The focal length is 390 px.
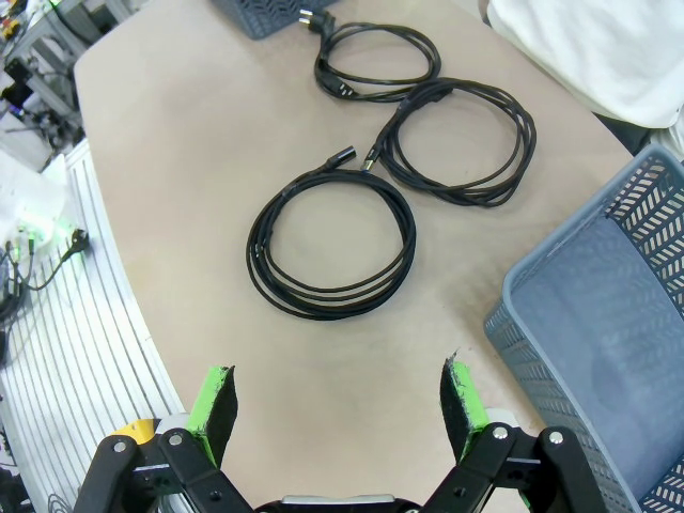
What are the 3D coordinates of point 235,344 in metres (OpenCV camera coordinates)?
(-0.109, 0.082, 0.382)

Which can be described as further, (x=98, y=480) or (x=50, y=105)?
(x=50, y=105)

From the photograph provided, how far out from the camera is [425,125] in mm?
420

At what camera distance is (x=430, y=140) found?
0.414m

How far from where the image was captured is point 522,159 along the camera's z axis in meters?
0.371

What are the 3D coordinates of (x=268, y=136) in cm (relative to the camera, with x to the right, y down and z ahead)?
(-9.0, -15.7, 45.0)

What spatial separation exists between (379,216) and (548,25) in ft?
1.075

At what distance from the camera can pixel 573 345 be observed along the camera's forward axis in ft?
1.063

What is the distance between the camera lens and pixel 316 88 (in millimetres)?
461

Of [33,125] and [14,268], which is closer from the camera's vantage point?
[14,268]

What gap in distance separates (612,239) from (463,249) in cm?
17.3

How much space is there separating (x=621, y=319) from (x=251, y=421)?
1.282 feet

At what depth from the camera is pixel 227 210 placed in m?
0.429

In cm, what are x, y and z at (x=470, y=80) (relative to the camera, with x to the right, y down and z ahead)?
(16.2, -23.1, 43.0)

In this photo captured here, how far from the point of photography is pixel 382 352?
358mm

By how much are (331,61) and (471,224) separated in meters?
0.291

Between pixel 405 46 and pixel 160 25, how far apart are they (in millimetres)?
477

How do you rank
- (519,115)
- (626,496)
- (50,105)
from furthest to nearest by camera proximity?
(50,105)
(519,115)
(626,496)

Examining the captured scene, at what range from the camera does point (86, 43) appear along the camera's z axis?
139.7cm

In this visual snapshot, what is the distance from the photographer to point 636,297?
32.2 cm

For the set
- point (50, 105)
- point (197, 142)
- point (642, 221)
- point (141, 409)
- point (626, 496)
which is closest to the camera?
point (626, 496)

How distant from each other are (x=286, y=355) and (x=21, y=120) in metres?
2.269

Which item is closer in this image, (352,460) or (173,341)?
(352,460)
